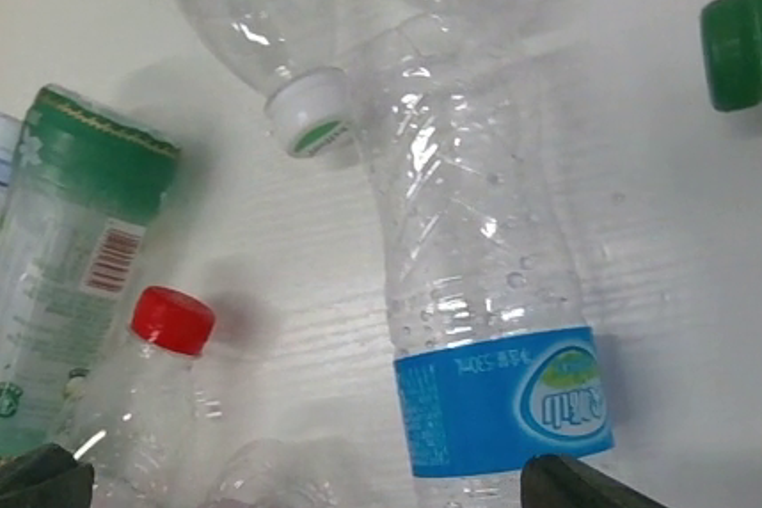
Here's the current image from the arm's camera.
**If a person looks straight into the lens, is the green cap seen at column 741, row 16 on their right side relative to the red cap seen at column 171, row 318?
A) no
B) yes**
A)

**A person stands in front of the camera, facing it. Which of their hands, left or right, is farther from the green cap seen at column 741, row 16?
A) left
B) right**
B)

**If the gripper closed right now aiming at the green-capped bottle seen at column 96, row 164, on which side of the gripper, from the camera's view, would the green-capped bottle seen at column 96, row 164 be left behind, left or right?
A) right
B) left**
B)

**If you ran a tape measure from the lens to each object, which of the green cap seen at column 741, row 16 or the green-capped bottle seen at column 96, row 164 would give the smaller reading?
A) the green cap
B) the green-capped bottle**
A)

